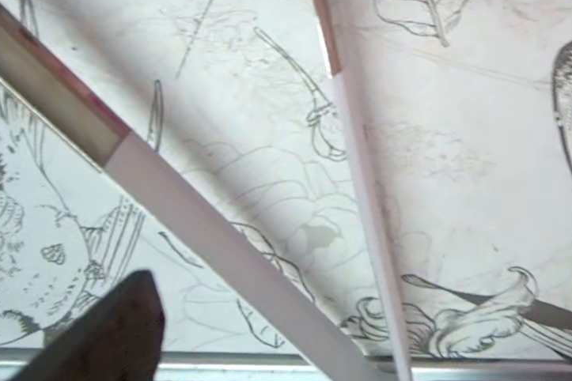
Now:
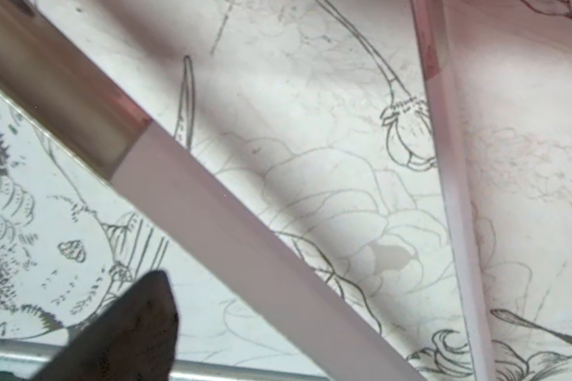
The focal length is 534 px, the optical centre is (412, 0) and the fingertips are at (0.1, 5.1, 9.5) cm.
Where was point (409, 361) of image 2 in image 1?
[341, 329]
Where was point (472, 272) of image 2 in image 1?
[380, 242]
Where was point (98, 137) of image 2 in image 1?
[96, 140]
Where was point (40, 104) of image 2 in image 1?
[54, 113]
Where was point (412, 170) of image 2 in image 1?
[332, 161]
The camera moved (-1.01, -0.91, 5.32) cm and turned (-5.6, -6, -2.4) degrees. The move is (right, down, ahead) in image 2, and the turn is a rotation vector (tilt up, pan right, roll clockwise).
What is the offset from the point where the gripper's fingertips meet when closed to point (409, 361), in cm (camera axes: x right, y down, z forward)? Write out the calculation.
Match in image 1: (341, 329)
Lens distortion: small
Corrected for the turn = (341, 329) rotated by (5.6, 6, 2.4) degrees = (388, 256)
Disparity in y = 256 - 361 = -105 px
Pixels from centre = 256 - 0 = 256 px
Depth = (focal length * move down - pixels from centre * move ahead) / disparity = (534 * (-0.91) - 256 * 5.32) / (-105) = (-485.94 - 1361.92) / (-105) = -1847.86 / (-105) = 17.6 cm
Right of the camera ~ -0.1 cm
Down from the camera ~ 11.1 cm
From the fingertips = (right, down, depth) - fingertips = (-0.1, 11.1, 17.6) - (0.1, 5.1, 9.5) = (-0.2, 6.0, 8.1) cm
Would closing now pinch that exact spot? no
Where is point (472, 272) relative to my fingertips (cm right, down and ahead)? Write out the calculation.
Match in image 1: (380, 242)
Lens distortion: small
Corrected for the turn = (380, 242) rotated by (5.6, 6, 2.4) degrees = (428, 181)
Disparity in y = 181 - 272 = -91 px
Pixels from centre = 181 - 0 = 181 px
Depth = (focal length * move down - pixels from centre * move ahead) / disparity = (534 * (-0.91) - 181 * 5.32) / (-91) = (-485.94 - 962.92) / (-91) = -1448.86 / (-91) = 15.9 cm
Right of the camera ~ 1.8 cm
Down from the camera ~ 7.6 cm
From the fingertips = (right, down, depth) - fingertips = (1.8, 7.6, 15.9) - (0.1, 5.1, 9.5) = (1.7, 2.5, 6.4) cm
Would closing now pinch that exact spot? no
